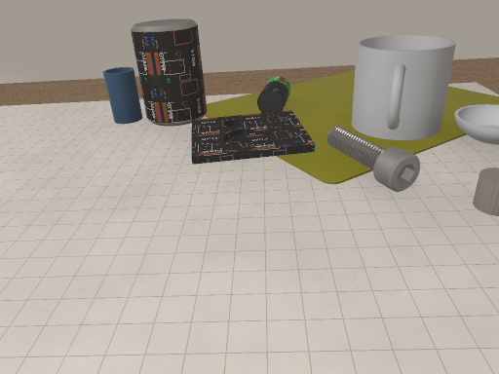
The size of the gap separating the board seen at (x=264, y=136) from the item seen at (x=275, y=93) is 7 millimeters.
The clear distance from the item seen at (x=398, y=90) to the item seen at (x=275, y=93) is 79 millimeters.
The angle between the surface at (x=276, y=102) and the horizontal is 90°.
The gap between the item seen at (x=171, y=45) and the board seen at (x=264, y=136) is 9 millimeters.
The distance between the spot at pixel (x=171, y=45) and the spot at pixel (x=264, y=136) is 140 millimeters.
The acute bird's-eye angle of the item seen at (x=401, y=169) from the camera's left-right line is 66°.
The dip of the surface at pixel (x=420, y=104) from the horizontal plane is 90°.
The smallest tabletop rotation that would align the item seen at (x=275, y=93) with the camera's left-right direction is 78°.
